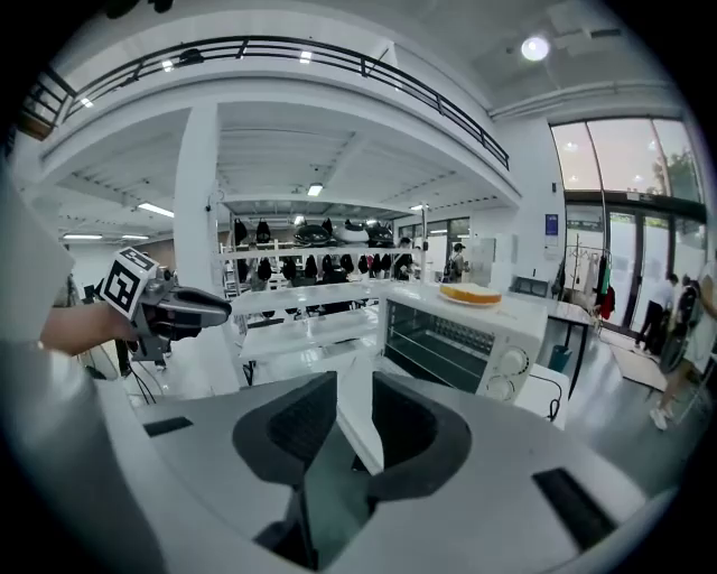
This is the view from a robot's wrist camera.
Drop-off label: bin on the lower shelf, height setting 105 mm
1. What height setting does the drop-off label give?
The label gives a height setting of 105 mm.
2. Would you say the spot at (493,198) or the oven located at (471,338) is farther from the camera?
the spot at (493,198)
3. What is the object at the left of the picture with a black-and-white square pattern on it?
It is a hand-held gripper device with a square marker attached, held out by someone's arm.
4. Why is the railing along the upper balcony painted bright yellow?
The railing along the upper balcony is actually dark, not bright yellow.
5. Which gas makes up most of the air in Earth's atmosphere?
Nitrogen
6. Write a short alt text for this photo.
A fisheye view from a gripper in a bright, white room with a balcony, shelves and people in the background.
